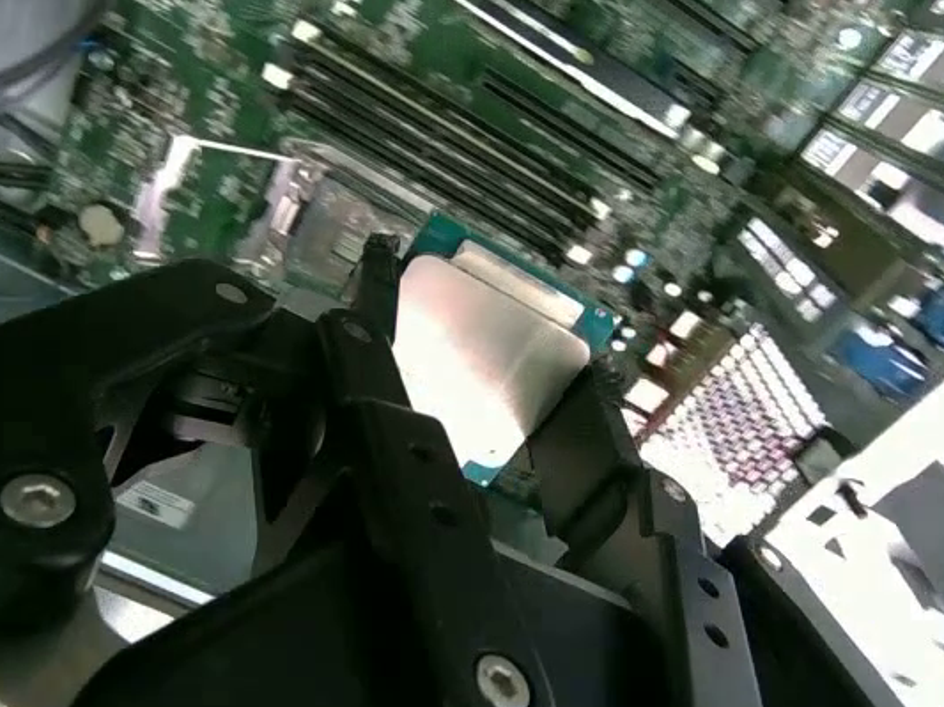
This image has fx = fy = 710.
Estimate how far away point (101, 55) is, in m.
0.30
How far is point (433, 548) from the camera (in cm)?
7.2
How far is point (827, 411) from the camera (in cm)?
23.7
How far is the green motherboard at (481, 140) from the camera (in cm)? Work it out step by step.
Physical span ≈ 33.0 cm
Edge pixels: (64, 140), (804, 140)
Span in pixels = 804 − 64 = 740 px
Distance from the camera = focal length × physical span / span in pixels = 710 × 33.0 / 740 = 31.7 cm
